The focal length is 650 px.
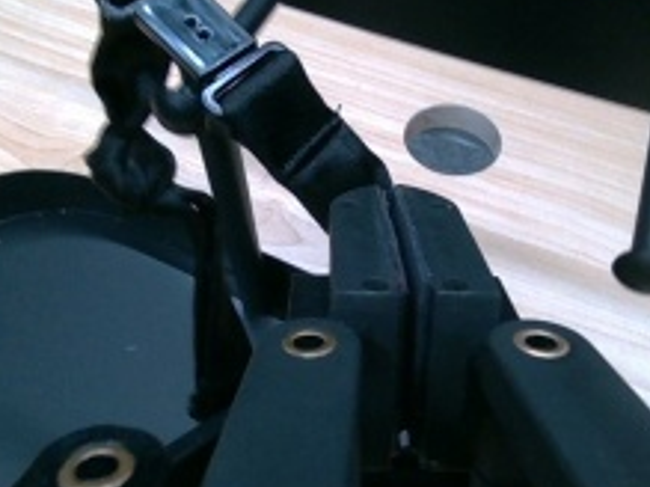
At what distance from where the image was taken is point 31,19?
0.394 m

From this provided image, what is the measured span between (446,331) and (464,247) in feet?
0.053

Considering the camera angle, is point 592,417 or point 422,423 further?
point 422,423

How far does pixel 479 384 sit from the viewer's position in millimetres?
76

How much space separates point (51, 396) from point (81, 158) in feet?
0.416

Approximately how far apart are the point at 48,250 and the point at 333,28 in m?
0.205

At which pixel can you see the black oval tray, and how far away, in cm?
(4, 354), 26.7 cm

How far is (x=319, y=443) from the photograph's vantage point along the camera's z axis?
59mm

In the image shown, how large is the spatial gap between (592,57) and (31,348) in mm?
244

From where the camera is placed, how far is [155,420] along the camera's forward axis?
250 mm

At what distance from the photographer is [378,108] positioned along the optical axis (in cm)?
34.4

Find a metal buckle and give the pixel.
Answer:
(197, 34)

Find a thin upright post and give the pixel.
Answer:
[227,233]

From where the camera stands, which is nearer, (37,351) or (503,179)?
(37,351)

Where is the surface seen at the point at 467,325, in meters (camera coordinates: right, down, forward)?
(0.018, 0.010, 0.081)

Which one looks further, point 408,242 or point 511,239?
point 511,239

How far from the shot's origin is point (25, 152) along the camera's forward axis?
1.090ft

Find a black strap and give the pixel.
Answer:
(292,117)

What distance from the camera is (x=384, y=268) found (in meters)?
0.088

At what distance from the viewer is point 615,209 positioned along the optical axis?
0.995 ft

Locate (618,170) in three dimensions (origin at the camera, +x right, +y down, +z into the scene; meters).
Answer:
(0.146, -0.036, 0.316)
